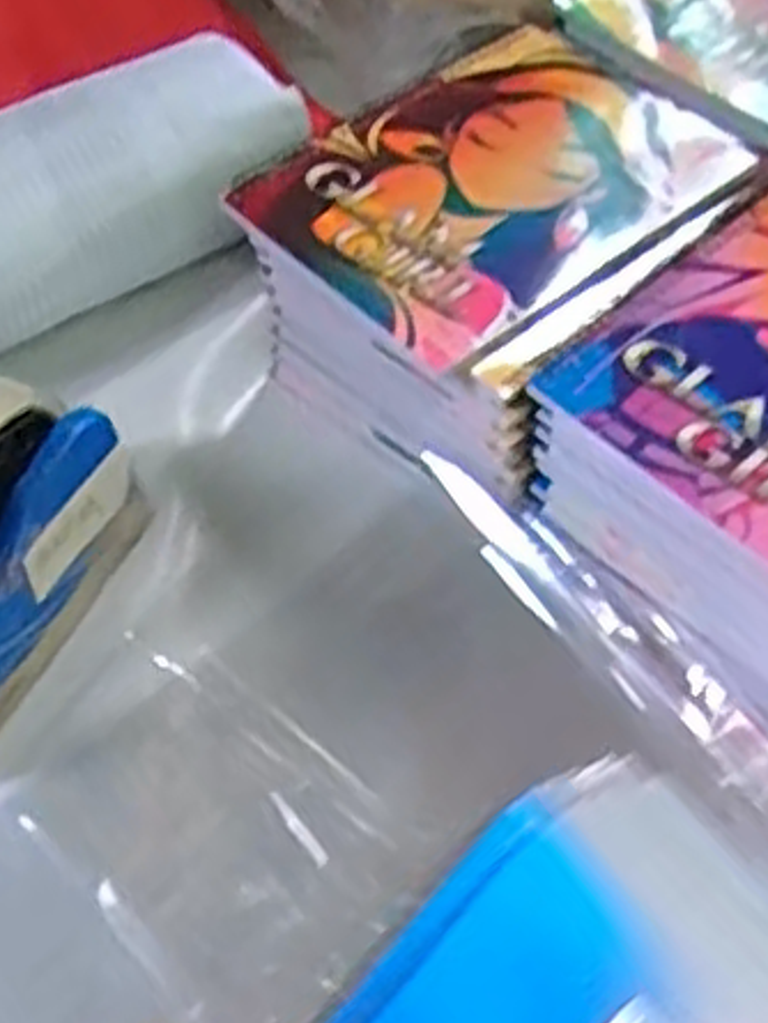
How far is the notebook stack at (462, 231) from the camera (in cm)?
61.7
